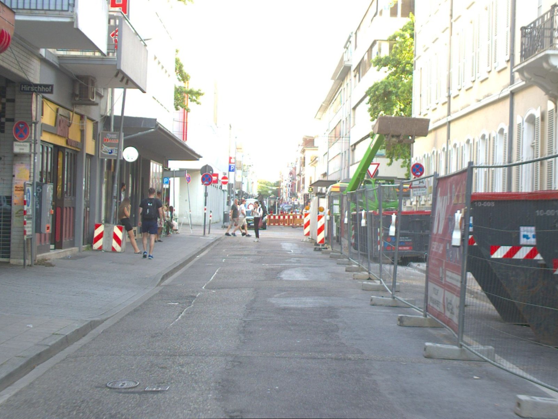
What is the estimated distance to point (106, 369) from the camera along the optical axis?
11222mm

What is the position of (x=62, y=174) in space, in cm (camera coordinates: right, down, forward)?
(-504, -81, 2784)

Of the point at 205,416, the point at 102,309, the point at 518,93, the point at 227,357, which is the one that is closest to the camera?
the point at 205,416

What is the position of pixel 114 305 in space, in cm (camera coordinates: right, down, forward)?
(-261, 151, 1895)

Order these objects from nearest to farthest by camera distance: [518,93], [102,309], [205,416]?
1. [205,416]
2. [102,309]
3. [518,93]

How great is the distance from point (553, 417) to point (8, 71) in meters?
15.5

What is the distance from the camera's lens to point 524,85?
33066mm

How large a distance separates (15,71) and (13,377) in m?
12.5

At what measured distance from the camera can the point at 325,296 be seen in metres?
21.4

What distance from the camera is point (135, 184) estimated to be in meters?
39.9

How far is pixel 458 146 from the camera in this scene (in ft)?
150

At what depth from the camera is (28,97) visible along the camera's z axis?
81.2 ft

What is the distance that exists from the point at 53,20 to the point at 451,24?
29.9 m

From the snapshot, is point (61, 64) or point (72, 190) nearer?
point (61, 64)

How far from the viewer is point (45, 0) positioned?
20.8 meters

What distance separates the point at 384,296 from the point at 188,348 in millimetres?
9805

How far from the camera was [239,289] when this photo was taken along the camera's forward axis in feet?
76.2

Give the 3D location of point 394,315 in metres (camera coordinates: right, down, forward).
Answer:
(1.73, 1.59, 17.99)

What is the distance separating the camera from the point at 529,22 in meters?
33.0

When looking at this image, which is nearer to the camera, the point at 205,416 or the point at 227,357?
the point at 205,416

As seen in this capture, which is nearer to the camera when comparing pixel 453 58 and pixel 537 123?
pixel 537 123

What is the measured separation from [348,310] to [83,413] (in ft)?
32.4

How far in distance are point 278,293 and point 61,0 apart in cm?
656
